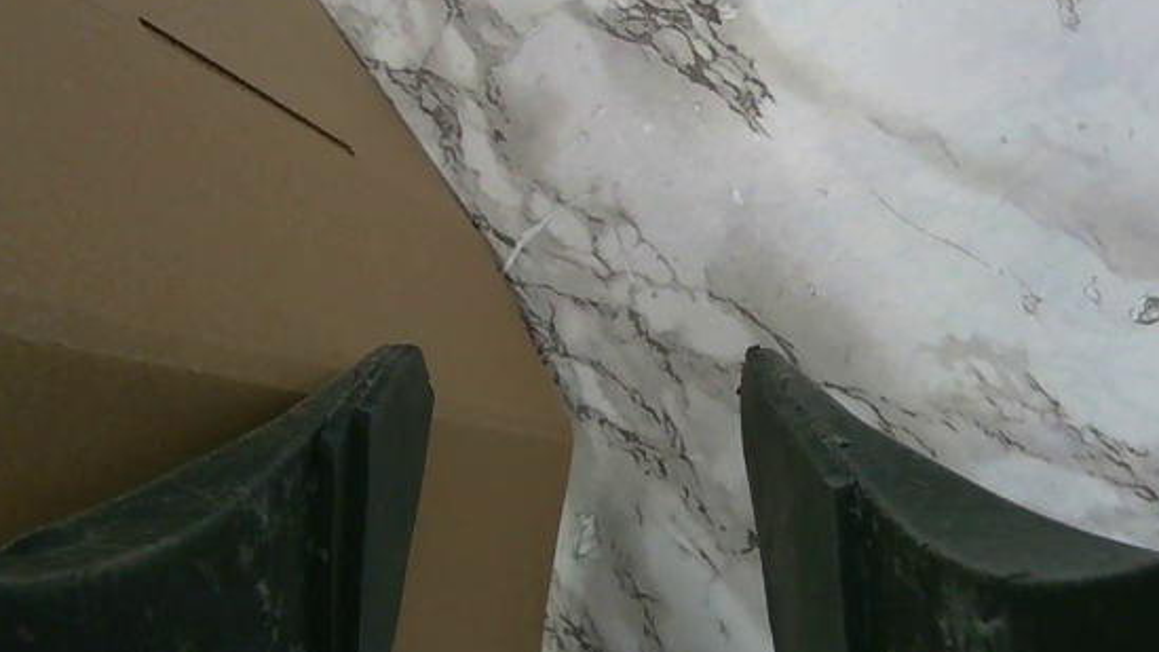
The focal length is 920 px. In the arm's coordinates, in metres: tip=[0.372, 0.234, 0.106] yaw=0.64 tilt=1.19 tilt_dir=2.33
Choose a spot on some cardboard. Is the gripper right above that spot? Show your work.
Cardboard: pixel (89, 214)
Going straight down, the gripper lands at: (699, 426)
Error right in the picture ≈ -0.039 m
Error up in the picture ≈ 0.009 m
Picture right, in the arm's axes = (cos(yaw), sin(yaw)) = (cos(0.64), sin(0.64)) = (0.802, 0.597)
Picture up, in the arm's axes = (-sin(yaw), cos(yaw)) = (-0.597, 0.802)
Move = error right · picture right + error up · picture up = -0.039 · (0.802, 0.597) + 0.009 · (-0.597, 0.802) = (-0.037, -0.016) m
Target = tip + move = (0.372, 0.234) + (-0.037, -0.016) = (0.335, 0.218) m
Length of the move = √((-0.037)² + (-0.016)²) = 0.040 m
Lined up (within 0.02 m)? 0.040 ≥ 0.02, so no
